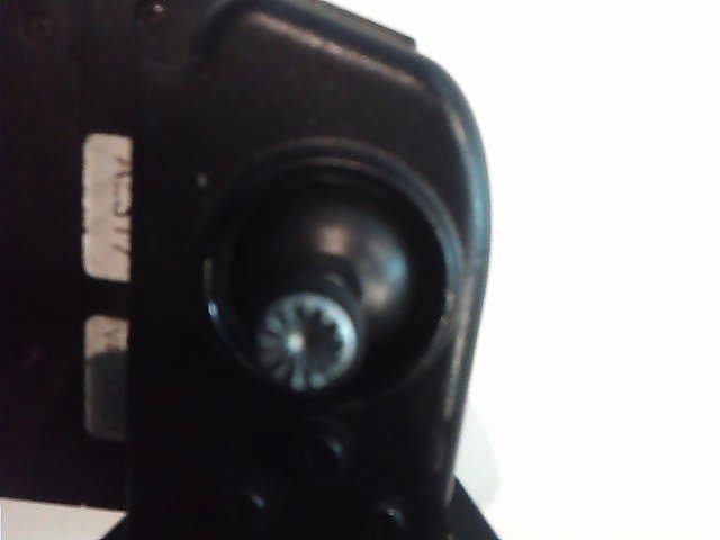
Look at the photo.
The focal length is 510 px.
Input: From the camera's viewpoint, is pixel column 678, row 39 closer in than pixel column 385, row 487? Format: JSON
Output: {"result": false}
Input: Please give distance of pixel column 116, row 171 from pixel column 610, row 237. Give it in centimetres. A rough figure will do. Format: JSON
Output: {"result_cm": 9}
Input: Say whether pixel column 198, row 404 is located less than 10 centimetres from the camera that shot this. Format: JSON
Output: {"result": true}
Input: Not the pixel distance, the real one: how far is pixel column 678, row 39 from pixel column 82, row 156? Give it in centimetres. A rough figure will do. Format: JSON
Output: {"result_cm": 10}
